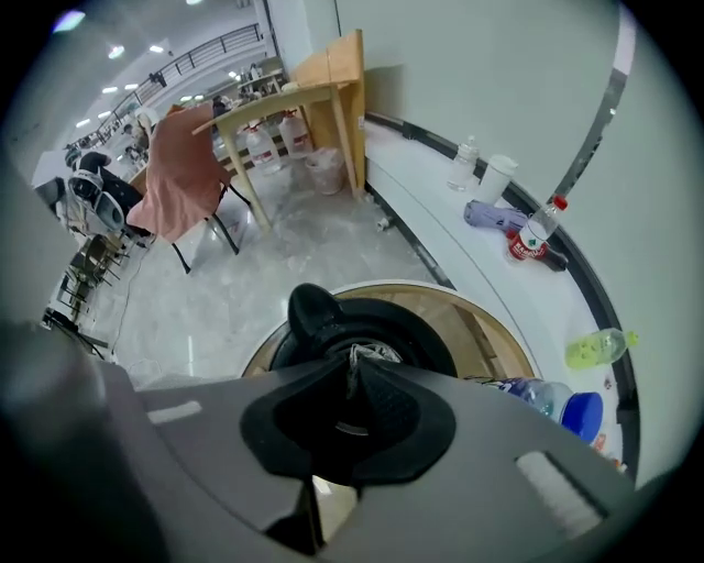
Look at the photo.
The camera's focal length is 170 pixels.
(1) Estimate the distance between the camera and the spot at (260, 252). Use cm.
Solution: 98.1
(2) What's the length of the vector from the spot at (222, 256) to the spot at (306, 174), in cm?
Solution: 101.7
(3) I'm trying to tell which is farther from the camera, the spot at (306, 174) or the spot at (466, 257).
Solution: spot at (306, 174)
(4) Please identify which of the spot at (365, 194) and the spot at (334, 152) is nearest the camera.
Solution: spot at (334, 152)
